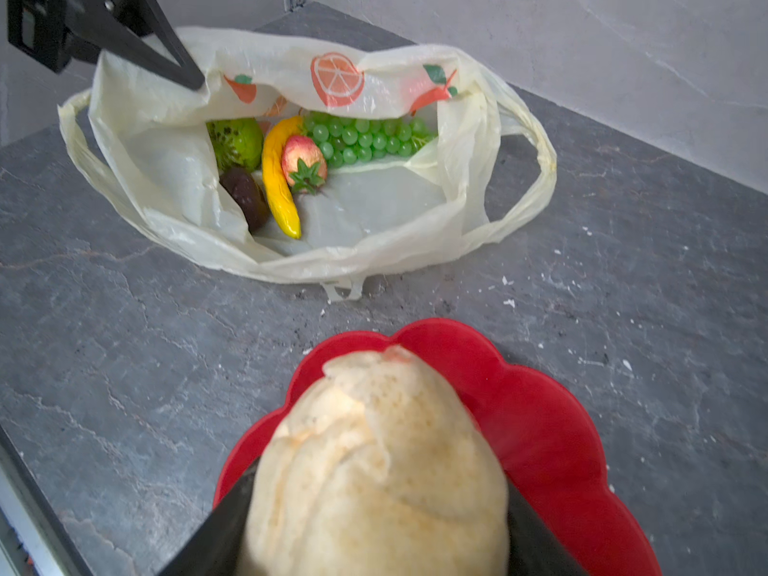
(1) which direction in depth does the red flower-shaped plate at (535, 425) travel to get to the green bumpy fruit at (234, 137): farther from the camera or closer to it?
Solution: Farther.
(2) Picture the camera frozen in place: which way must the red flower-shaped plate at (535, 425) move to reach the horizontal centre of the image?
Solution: Left.
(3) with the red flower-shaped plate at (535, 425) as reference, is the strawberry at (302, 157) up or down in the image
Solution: Up.
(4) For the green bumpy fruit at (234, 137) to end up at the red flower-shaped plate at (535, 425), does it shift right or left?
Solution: Right.
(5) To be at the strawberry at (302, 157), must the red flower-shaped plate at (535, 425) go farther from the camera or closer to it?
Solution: Farther.
